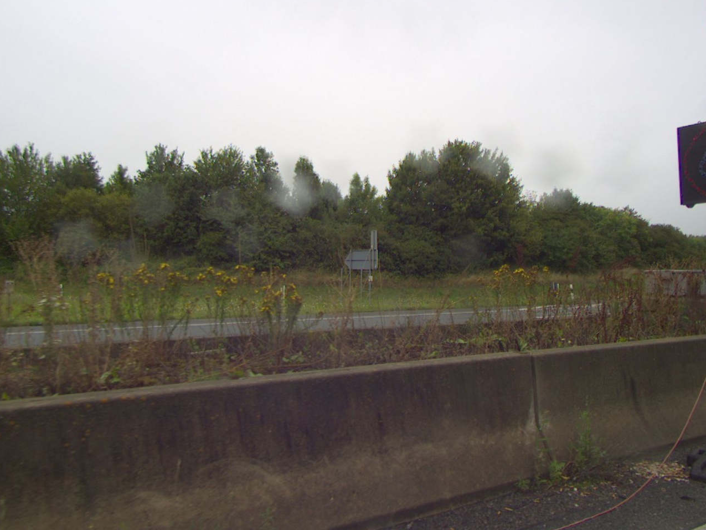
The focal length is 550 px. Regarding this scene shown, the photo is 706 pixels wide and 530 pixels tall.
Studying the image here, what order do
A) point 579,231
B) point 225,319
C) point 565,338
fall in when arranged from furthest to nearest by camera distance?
point 579,231 > point 565,338 > point 225,319

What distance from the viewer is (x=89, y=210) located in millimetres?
46521

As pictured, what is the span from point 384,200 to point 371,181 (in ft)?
18.3

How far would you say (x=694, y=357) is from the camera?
4.65m

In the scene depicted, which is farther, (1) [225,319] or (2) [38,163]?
(2) [38,163]

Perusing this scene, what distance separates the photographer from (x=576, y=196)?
174ft

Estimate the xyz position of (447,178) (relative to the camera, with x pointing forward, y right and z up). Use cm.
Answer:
(4857, 817, 729)

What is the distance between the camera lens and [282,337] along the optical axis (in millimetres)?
4755

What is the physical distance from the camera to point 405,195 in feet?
158

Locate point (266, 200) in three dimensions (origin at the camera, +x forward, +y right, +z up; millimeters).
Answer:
(45768, -7410, 5271)

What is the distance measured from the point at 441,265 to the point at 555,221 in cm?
1254

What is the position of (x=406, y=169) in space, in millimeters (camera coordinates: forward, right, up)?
(49396, 4688, 8232)

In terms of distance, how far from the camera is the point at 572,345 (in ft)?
14.5

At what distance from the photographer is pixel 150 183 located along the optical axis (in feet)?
151

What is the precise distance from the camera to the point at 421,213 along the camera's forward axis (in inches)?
1868

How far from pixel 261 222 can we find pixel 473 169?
1860 cm

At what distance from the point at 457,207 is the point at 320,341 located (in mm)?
42176

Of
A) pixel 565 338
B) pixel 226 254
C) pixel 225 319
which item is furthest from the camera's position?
pixel 226 254

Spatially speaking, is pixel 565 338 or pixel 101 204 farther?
pixel 101 204

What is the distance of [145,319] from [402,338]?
6.94 ft

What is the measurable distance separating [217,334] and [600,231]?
169ft

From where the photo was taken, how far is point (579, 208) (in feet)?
174

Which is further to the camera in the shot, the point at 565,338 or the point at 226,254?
the point at 226,254
